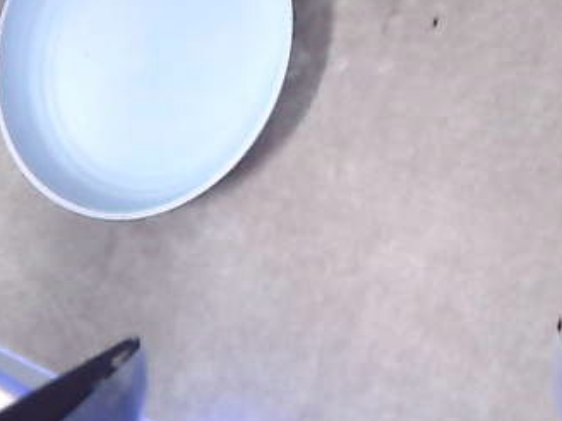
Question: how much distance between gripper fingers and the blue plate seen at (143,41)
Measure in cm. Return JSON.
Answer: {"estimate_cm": 37.3}

